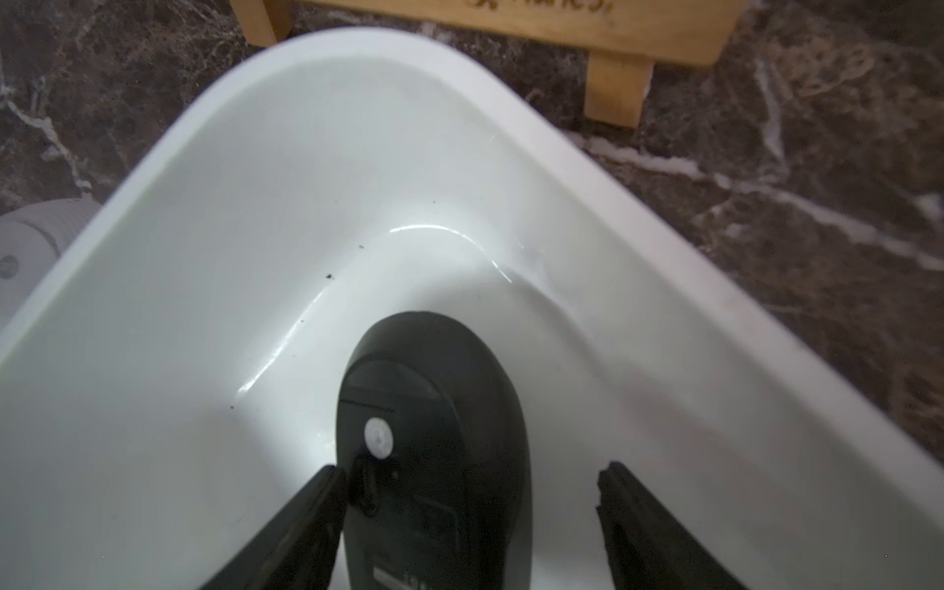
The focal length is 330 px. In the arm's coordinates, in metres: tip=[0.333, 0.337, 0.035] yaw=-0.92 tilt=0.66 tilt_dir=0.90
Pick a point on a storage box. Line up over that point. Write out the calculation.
Storage box: at (204, 245)
Going straight down, the gripper lands at: (470, 484)
Offset right in the image ≈ -0.067 m
Offset up in the image ≈ 0.061 m
Image right, in the arm's axes = (cos(yaw), sin(yaw)) = (cos(-0.92), sin(-0.92)) = (0.606, -0.796)
Image up, in the arm's axes = (-sin(yaw), cos(yaw)) = (0.796, 0.606)
Move = offset right * image right + offset up * image up = -0.067 * (0.606, -0.796) + 0.061 * (0.796, 0.606) = (0.008, 0.090) m
Target = tip + move = (0.333, 0.337) + (0.008, 0.090) = (0.341, 0.427) m
Distance to move = sqrt(0.008^2 + 0.090^2) = 0.090 m
Lined up before moving (within 0.02 m)? 0.090 >= 0.02, so no
